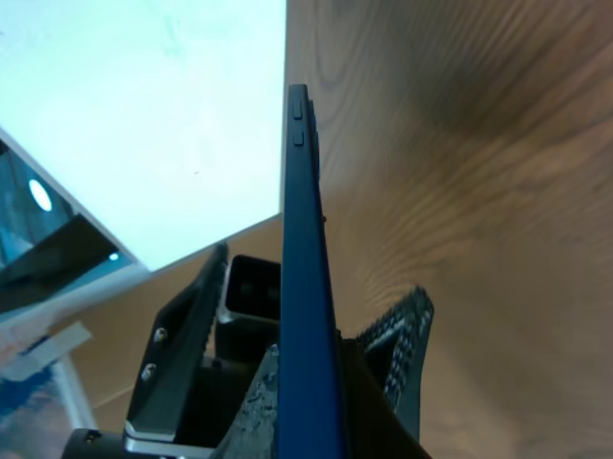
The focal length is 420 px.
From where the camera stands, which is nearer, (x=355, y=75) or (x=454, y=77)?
(x=454, y=77)

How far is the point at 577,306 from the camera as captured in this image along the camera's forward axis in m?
0.282

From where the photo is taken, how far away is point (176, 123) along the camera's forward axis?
1.909 feet

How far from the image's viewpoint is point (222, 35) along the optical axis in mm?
485

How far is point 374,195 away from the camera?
1.632 feet

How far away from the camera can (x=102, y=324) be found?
3.017ft

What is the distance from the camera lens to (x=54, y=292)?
0.951 meters

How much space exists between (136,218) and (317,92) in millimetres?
433

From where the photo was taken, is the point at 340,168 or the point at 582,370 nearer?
the point at 582,370

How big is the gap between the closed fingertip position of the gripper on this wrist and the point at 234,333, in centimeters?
17.1

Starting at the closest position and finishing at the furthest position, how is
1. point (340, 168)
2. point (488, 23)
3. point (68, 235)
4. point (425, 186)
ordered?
point (488, 23), point (425, 186), point (340, 168), point (68, 235)

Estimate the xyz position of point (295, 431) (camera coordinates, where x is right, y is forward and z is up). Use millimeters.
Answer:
(-2, 62, -30)

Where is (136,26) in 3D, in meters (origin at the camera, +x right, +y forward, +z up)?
(-0.176, 0.421, 0.210)

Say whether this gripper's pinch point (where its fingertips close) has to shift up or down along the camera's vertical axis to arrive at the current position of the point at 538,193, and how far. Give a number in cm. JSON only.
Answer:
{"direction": "up", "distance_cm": 5.8}

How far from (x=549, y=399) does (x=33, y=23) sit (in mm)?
569

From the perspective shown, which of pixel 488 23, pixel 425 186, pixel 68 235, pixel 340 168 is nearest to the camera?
pixel 488 23

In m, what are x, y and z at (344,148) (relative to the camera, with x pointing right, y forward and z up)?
(0.047, 0.520, 0.102)

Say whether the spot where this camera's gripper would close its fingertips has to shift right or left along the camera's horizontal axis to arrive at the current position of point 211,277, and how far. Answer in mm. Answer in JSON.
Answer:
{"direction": "left", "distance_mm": 37}

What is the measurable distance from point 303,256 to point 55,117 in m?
0.503

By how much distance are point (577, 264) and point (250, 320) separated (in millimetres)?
211

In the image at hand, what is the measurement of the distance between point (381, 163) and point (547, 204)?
20.3cm

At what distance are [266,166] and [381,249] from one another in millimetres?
353

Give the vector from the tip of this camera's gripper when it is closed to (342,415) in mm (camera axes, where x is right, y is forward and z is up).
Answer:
(8, -31, 6)

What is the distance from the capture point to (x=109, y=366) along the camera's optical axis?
882 mm

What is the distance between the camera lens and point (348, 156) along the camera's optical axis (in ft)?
1.697

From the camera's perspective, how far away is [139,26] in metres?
0.422

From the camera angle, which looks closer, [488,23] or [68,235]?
[488,23]
